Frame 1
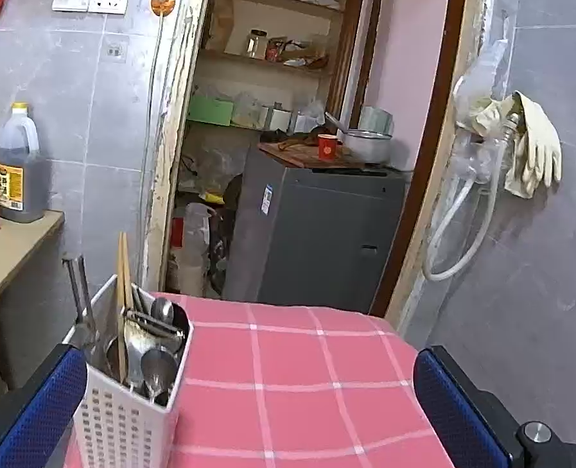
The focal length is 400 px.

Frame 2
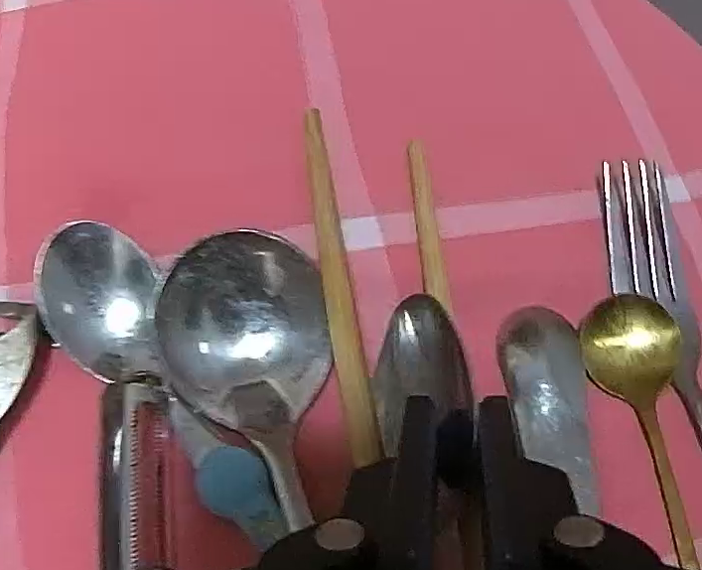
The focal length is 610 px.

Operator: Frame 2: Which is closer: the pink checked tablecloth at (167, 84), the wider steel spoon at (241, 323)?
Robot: It looks like the wider steel spoon is nearer.
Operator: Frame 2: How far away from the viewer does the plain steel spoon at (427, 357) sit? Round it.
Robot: 13 centimeters or so.
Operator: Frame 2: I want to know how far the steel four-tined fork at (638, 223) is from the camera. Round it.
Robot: 16 centimeters from the camera.
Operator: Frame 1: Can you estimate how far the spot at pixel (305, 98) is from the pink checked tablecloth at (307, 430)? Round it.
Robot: ~203 centimeters
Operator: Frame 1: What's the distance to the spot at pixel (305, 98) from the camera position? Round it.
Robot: Depth: 218 centimeters.
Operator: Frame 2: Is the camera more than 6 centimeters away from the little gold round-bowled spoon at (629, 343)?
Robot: Yes.
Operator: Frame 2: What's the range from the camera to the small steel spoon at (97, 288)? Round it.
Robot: 14 centimeters from the camera.
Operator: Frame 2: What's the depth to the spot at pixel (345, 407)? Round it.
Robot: It's 14 centimeters away.
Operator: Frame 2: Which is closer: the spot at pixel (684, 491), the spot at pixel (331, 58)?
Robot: The nearer one is the spot at pixel (684, 491).
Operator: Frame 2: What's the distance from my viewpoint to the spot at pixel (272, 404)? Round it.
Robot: 13 centimeters from the camera.
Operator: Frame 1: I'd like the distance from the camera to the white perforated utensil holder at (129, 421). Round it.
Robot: The white perforated utensil holder at (129, 421) sits about 24 centimeters away.
